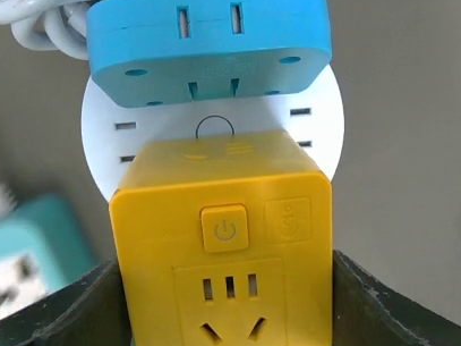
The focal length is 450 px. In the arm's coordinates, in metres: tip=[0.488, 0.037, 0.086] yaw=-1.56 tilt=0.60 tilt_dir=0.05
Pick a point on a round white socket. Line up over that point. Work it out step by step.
Round white socket: pixel (114, 131)
Going straight down, the gripper lands at: (233, 256)
Gap right in the image ≈ -0.046 m
Gap up in the image ≈ 0.037 m
Image right, in the arm's axes = (cos(yaw), sin(yaw)) = (cos(-1.56), sin(-1.56)) = (0.011, -1.000)
Image up, in the arm's axes = (-sin(yaw), cos(yaw)) = (1.000, 0.011)
Move = gap right × image right + gap up × image up = -0.046 × (0.011, -1.000) + 0.037 × (1.000, 0.011) = (0.036, 0.046) m
New position = tip + move = (0.488, 0.037) + (0.036, 0.046) = (0.524, 0.083) m
Length of the move = √(0.036² + 0.046²) = 0.058 m
Lined up before the move (within 0.02 m)? 0.058 ≥ 0.02, so no
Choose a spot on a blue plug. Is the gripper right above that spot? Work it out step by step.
Blue plug: pixel (238, 40)
Going straight down, the gripper lands at: (233, 256)
Gap right in the image ≈ 0.002 m
Gap up in the image ≈ 0.067 m
Image right, in the arm's axes = (cos(yaw), sin(yaw)) = (cos(-1.56), sin(-1.56)) = (0.011, -1.000)
Image up, in the arm's axes = (-sin(yaw), cos(yaw)) = (1.000, 0.011)
Move = gap right × image right + gap up × image up = 0.002 × (0.011, -1.000) + 0.067 × (1.000, 0.011) = (0.067, -0.001) m
New position = tip + move = (0.488, 0.037) + (0.067, -0.001) = (0.555, 0.036) m
Length of the move = √(0.067² + (-0.001)²) = 0.067 m
Lined up (within 0.02 m)? 0.067 ≥ 0.02, so no
